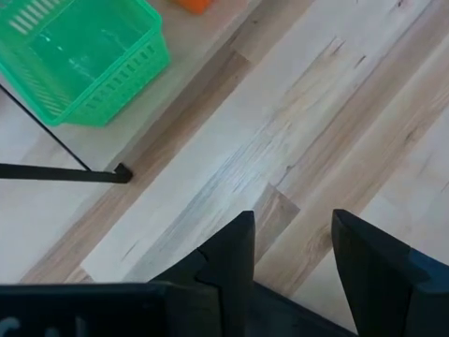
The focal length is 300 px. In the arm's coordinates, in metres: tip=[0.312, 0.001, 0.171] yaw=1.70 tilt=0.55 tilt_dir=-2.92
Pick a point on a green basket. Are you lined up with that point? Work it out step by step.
Green basket: pixel (78, 51)
Going straight down, the gripper lands at: (287, 229)
Error right in the image ~ -0.205 m
Error up in the image ~ 0.172 m
Image right, in the arm's axes = (cos(yaw), sin(yaw)) = (cos(1.70), sin(1.70)) = (-0.129, 0.992)
Image up, in the arm's axes = (-sin(yaw), cos(yaw)) = (-0.992, -0.129)
Move = error right * image right + error up * image up = -0.205 * (-0.129, 0.992) + 0.172 * (-0.992, -0.129) = (-0.144, -0.226) m
Target = tip + move = (0.312, 0.001) + (-0.144, -0.226) = (0.168, -0.225) m
Distance to move = sqrt((-0.144)**2 + (-0.226)**2) = 0.268 m
Lined up (within 0.02 m)? 0.268 >= 0.02, so no
